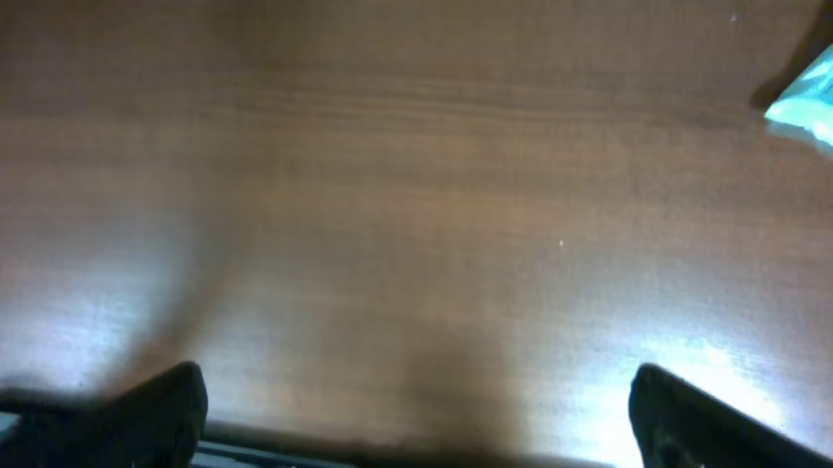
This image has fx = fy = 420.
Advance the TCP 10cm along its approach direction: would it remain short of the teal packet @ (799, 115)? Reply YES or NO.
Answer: YES
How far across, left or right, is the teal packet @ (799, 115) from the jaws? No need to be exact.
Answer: The left-right offset of the teal packet @ (799, 115) with respect to the end effector is 29cm right.
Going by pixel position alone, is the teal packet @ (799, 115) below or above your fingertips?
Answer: In the picture, the teal packet @ (799, 115) is above the fingertips.
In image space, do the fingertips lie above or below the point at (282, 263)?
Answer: The fingertips appear below the point at (282, 263) in the camera image.
